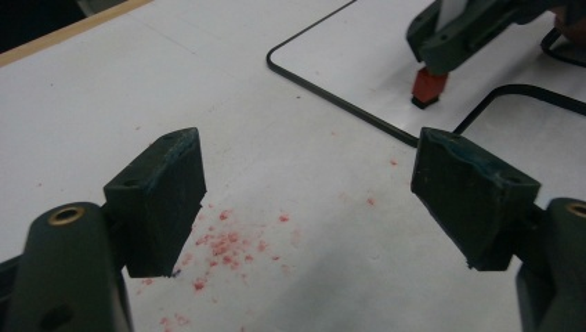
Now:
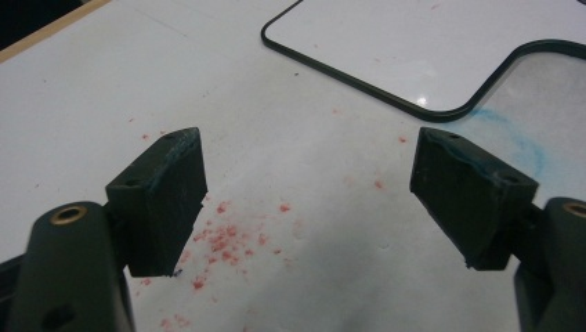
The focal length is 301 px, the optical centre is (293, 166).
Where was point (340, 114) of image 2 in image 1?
[338, 136]
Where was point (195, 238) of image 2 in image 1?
[197, 242]
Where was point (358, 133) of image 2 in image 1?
[354, 154]
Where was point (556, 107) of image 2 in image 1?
[527, 142]
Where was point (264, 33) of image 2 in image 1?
[270, 58]
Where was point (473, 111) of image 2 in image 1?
hidden
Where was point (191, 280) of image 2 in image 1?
[192, 281]
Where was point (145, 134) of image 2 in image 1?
[152, 143]
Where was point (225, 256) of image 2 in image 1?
[226, 260]
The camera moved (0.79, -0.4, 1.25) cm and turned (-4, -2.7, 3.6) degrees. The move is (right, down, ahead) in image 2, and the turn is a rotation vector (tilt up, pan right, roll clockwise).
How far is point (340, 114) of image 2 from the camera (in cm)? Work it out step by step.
Same point in image 1: (338, 136)
Lens distortion: small
With the camera's turn undone = (338, 136) rotated by (4, 2.7, -3.6) degrees = (350, 111)
Disparity in x = 350 - 340 = 10 px
Pixels from centre = 350 - 293 = 57 px
Depth = (focal length · move right - pixels from centre · move ahead) / disparity = (301 · 0.79 - 57 · 1.25) / 10 = (237.79 - 71.25) / 10 = 166.54 / 10 = 16.7 cm
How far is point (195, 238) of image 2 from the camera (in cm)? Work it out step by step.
Same point in image 1: (197, 242)
Lens distortion: small
With the camera's turn undone = (197, 242) rotated by (4, 2.7, -3.6) degrees = (218, 224)
Disparity in x = 218 - 195 = 23 px
Pixels from centre = 218 - 293 = -75 px
Depth = (focal length · move right - pixels from centre · move ahead) / disparity = (301 · 0.79 - (-75) · 1.25) / 23 = (237.79 - (-93.75)) / 23 = 331.54 / 23 = 14.4 cm
